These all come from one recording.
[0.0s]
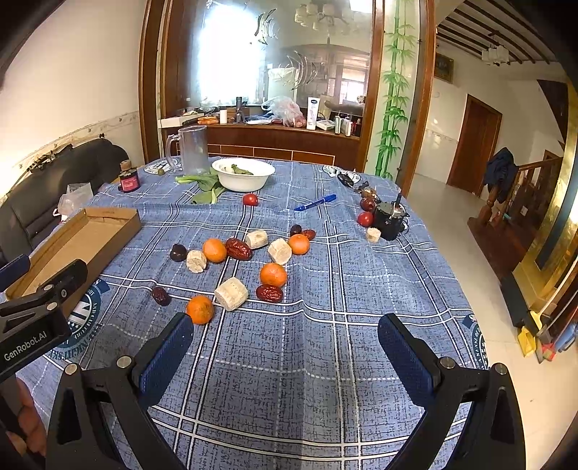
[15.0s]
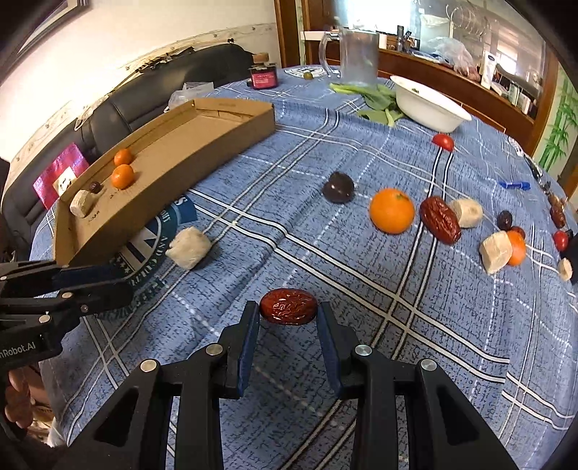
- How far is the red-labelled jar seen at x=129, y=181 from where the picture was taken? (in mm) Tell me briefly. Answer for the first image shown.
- It's 486 mm away.
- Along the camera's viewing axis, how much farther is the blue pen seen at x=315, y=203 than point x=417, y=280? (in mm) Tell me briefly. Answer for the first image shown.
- About 168 mm further away.
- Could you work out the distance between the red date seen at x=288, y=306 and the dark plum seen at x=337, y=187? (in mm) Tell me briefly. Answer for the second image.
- Approximately 106 mm.
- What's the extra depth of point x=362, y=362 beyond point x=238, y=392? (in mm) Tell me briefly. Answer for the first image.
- My estimate is 32 mm.
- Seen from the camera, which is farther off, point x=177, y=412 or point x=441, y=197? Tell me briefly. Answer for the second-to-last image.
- That would be point x=441, y=197.
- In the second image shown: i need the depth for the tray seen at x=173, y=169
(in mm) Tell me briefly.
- Approximately 176 mm.
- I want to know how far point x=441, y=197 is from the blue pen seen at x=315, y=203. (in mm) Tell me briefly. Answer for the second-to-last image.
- I'd say 3568 mm.
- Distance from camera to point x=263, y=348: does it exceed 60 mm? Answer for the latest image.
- Yes.
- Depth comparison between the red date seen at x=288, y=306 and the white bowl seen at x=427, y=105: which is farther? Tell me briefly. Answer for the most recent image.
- The white bowl lies farther out.
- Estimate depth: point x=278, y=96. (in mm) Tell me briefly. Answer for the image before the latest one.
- Maybe 935 mm.
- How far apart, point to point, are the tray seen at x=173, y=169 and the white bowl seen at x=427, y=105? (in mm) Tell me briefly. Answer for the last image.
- Somewhere around 337 mm.
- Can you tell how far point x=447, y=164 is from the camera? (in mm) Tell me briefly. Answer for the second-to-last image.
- Looks like 3353 mm.
